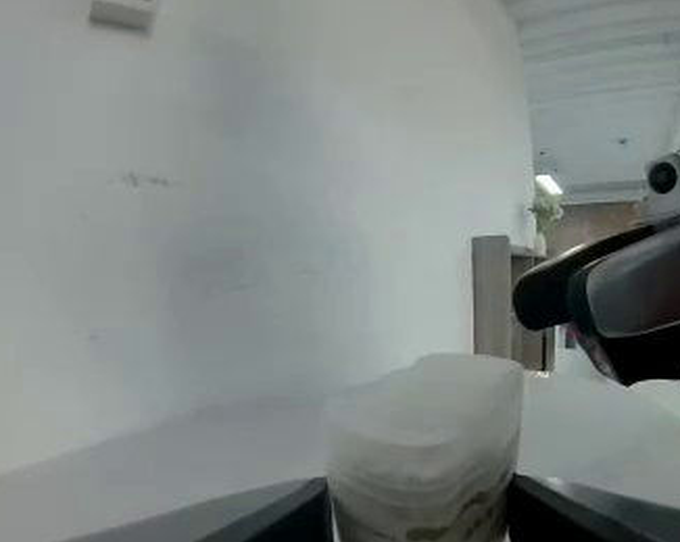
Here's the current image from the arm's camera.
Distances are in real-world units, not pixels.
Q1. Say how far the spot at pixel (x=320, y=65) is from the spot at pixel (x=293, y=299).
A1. About 46.5 centimetres.

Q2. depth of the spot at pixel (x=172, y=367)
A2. About 41.0 centimetres.

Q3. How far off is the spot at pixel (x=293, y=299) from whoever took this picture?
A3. About 55.3 centimetres from the camera.

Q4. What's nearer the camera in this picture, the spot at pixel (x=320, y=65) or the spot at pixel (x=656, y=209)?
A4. That would be the spot at pixel (x=656, y=209).

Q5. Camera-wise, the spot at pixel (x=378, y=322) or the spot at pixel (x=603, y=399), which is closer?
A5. The spot at pixel (x=603, y=399) is the nearer one.

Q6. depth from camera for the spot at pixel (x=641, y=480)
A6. Its depth is about 13.9 centimetres.

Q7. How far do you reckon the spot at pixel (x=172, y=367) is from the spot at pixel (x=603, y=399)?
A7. Close to 58.7 centimetres.

